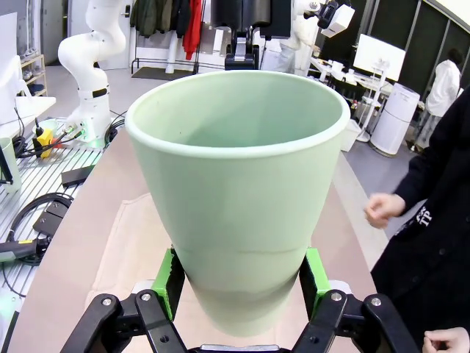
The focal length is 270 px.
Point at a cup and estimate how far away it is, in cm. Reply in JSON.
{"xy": [239, 177], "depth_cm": 6.3}
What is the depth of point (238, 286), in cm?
10.3
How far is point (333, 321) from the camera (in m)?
0.081
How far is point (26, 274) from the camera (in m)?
0.443
